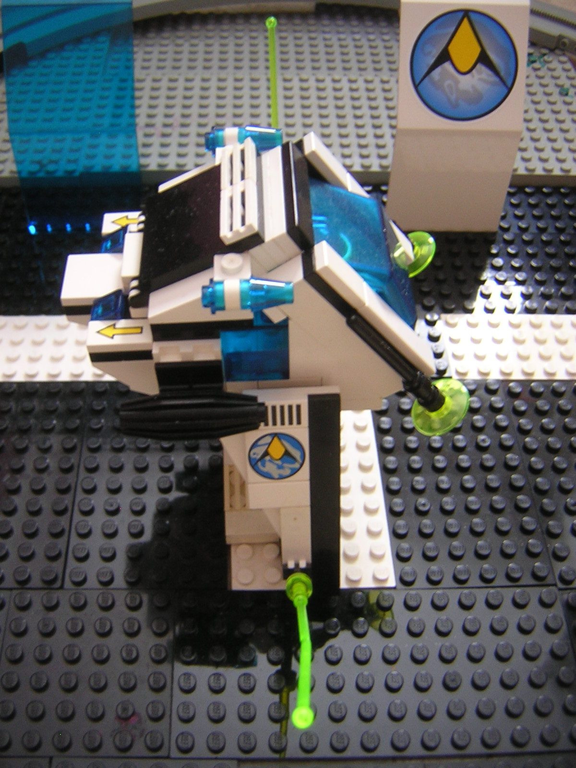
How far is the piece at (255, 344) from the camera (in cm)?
19.6
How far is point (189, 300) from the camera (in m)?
0.177
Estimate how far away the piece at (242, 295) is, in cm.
17.1
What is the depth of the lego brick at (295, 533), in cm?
21.6
